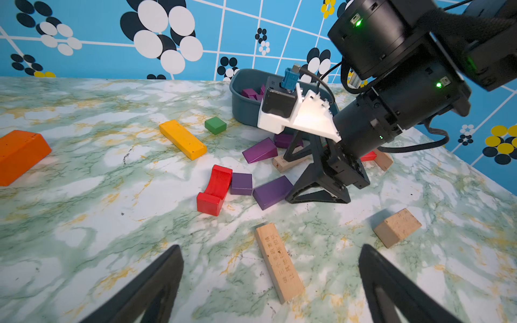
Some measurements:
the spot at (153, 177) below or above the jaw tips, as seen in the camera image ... above
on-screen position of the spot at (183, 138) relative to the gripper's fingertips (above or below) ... above
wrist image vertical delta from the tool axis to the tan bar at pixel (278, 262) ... down 4 inches
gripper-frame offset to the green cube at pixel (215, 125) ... left 4 inches; down 1 inch; forward 11 inches
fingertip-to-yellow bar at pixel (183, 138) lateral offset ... left 6 inches
